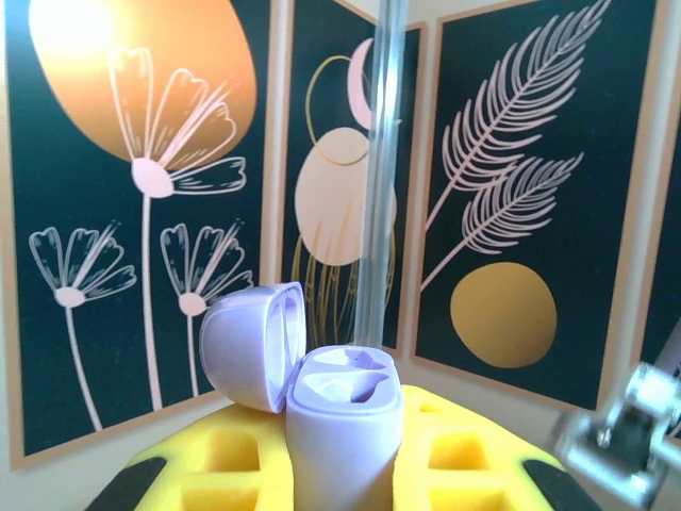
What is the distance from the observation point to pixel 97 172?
17.88 inches

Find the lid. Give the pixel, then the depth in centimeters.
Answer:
(253,346), 6.8 centimeters

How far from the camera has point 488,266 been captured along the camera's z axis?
2.341ft

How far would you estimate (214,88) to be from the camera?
1.792 ft

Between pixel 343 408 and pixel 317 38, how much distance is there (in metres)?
0.72

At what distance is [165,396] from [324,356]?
54.0 cm

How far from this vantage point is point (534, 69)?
644 mm

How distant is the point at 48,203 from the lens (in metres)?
0.42

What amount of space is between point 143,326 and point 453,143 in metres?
0.57

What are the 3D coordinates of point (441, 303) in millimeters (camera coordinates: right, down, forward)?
(189, 85, 776)

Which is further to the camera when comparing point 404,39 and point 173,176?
point 404,39

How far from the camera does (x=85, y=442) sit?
18.94 inches

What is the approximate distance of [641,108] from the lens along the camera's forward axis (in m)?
0.56

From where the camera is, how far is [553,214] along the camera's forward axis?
0.64 meters

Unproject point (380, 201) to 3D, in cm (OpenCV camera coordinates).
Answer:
(8.2, -11.0, 82.4)

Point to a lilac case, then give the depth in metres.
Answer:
[343,426], 0.063 metres

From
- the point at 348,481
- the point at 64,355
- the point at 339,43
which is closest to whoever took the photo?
the point at 348,481

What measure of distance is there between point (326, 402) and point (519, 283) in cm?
68.4
